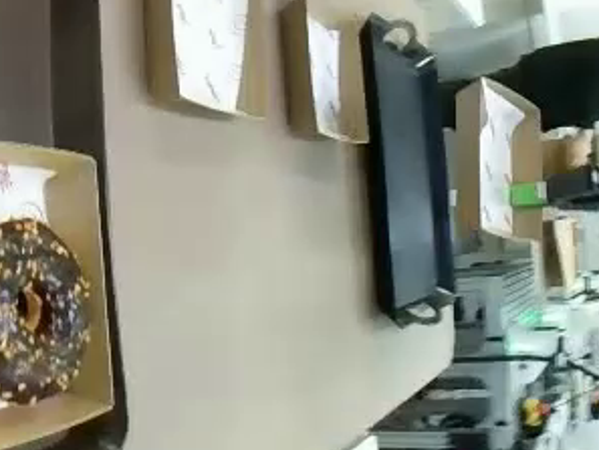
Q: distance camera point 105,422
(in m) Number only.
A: 0.411
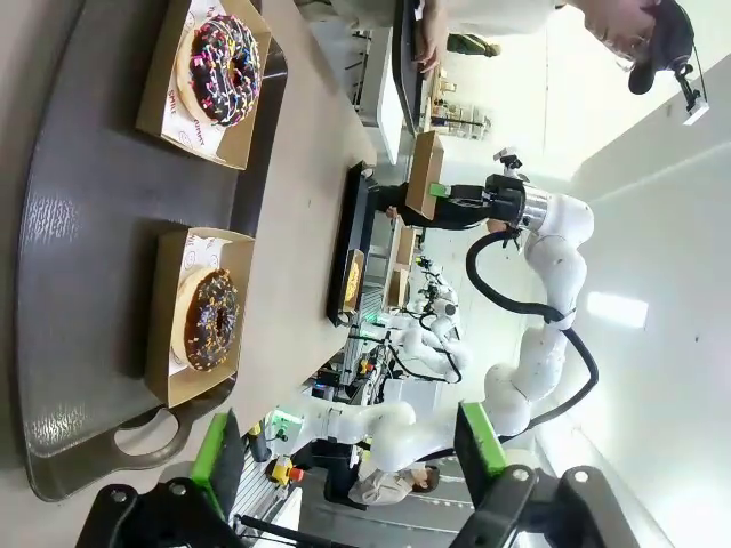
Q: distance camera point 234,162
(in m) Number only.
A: 0.359
